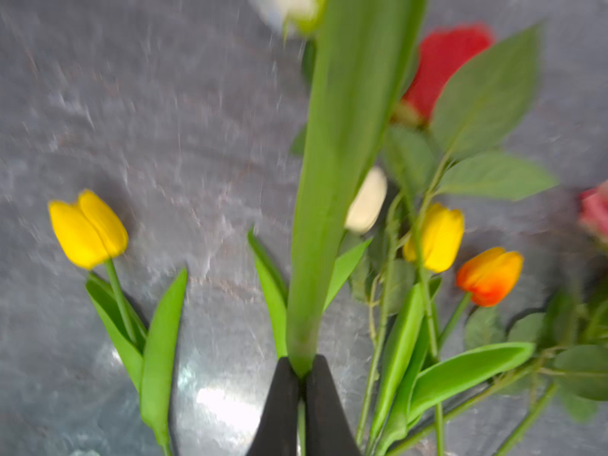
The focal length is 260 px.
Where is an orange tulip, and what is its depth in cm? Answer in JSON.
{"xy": [488, 274], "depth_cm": 18.5}
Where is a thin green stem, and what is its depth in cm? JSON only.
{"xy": [108, 263], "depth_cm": 17.2}
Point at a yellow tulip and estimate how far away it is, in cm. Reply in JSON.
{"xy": [91, 231], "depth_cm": 16.0}
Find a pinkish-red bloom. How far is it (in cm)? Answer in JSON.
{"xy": [448, 48], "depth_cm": 16.5}
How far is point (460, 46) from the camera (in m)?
0.163
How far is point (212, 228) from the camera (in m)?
0.195
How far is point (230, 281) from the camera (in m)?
0.195
